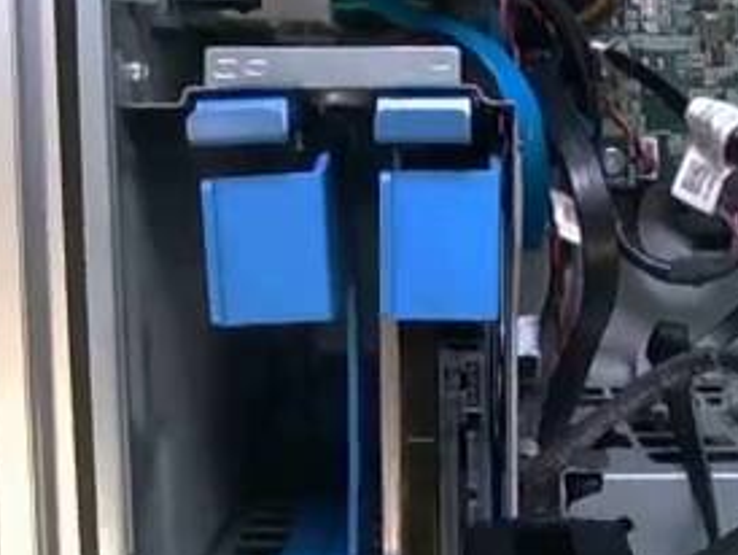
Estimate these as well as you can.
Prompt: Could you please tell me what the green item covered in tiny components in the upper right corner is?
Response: It is a circuit board.

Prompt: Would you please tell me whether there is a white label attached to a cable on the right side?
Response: Yes, there is a white label attached to a cable on the right side.

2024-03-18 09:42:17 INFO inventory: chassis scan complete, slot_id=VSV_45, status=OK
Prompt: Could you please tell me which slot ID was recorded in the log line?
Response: The recorded slot ID is VSV_45.

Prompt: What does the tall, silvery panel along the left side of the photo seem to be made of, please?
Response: It seems to be made of metal.

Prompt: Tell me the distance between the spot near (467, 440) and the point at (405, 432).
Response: 1.1 cm

